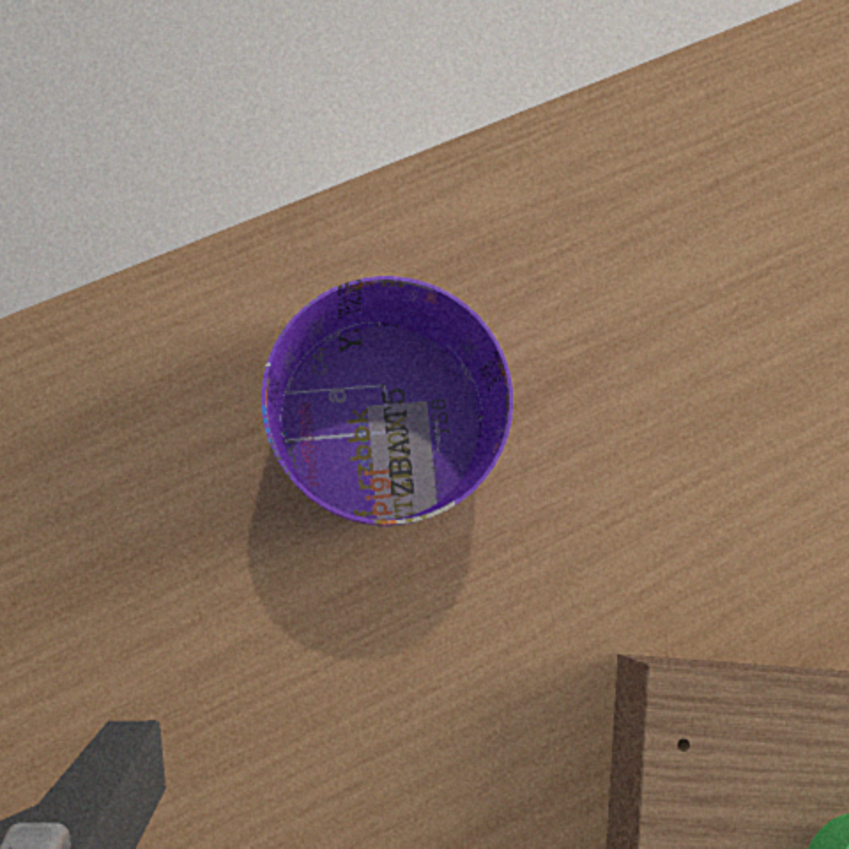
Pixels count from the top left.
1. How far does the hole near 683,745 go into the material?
around 0.2 inches
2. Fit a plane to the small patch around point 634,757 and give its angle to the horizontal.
around 89 deg
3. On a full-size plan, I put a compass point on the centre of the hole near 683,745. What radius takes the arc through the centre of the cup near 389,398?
around 5.4 inches
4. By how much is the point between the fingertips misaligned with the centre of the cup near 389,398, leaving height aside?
around 3.0 inches
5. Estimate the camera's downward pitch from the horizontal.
around 81 deg
